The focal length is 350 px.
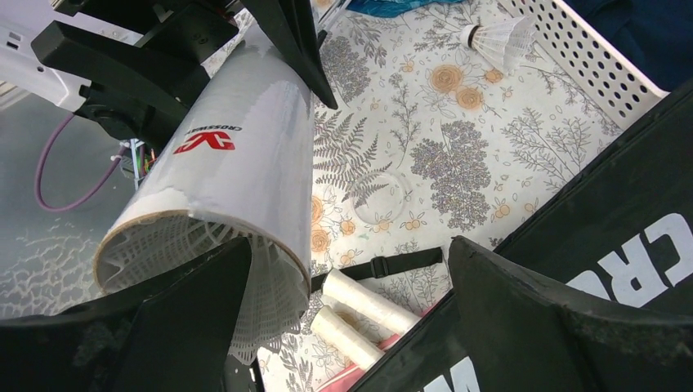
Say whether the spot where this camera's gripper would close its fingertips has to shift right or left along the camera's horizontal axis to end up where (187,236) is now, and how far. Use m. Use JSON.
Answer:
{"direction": "left", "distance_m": 0.059}

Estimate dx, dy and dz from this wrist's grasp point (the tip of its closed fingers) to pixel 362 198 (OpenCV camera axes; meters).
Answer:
(0.016, -0.021, 0.280)

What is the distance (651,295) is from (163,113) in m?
0.576

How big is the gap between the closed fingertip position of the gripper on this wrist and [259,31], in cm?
15.2

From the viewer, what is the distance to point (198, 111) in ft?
0.455

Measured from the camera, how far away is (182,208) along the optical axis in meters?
0.093

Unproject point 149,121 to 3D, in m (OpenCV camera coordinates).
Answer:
(-0.265, -0.105, 0.465)

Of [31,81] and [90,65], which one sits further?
[31,81]

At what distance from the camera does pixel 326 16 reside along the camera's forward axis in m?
0.514

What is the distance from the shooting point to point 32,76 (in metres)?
0.361

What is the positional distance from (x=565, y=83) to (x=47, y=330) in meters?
0.474

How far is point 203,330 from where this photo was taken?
0.104 m

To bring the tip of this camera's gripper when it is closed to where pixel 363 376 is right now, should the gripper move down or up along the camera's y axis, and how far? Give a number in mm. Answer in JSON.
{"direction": "down", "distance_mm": 152}

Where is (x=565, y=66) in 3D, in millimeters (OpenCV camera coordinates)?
(239, -148, 388)

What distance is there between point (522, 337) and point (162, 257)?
115mm

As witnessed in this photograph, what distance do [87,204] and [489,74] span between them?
0.623 m

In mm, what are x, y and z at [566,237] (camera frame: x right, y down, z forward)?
(193, 33, 313)

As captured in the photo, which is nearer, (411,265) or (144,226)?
(144,226)

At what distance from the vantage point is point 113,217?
1.751ft

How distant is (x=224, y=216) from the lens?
0.307ft

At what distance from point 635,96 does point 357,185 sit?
0.289 metres

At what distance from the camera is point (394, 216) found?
41.2 centimetres

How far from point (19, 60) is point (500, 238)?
52.1 centimetres

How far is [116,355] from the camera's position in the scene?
66 millimetres

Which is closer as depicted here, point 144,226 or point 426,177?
point 144,226

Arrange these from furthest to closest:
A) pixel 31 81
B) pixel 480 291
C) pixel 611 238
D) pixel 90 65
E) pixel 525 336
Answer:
pixel 31 81 → pixel 611 238 → pixel 90 65 → pixel 480 291 → pixel 525 336

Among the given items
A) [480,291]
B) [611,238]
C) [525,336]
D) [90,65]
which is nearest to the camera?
[525,336]
